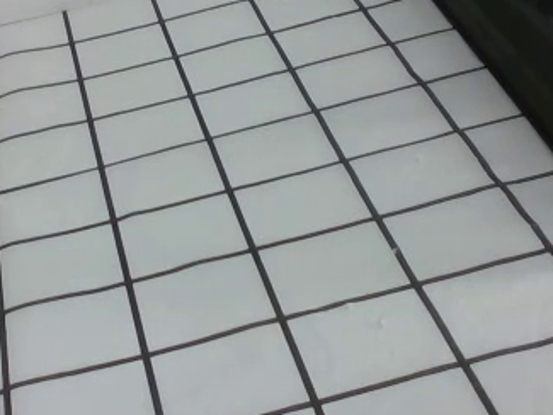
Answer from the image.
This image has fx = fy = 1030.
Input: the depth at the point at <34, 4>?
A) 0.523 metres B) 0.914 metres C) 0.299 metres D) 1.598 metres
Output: A)
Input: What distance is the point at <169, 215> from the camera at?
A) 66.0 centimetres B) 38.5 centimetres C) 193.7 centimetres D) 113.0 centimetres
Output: B)
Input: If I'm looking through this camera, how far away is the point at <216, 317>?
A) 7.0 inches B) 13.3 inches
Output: B)
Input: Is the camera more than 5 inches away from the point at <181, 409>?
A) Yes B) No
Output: A)
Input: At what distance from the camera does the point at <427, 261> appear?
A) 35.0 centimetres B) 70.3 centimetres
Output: A)
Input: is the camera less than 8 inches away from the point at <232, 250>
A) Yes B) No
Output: B)
